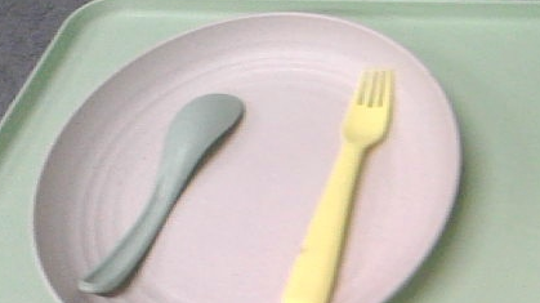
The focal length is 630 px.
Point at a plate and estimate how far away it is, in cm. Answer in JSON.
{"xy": [209, 284], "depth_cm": 32.3}
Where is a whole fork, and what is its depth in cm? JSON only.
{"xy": [312, 280], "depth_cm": 30.8}
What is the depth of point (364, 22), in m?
0.420
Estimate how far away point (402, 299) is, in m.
0.304
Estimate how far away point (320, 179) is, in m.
0.352
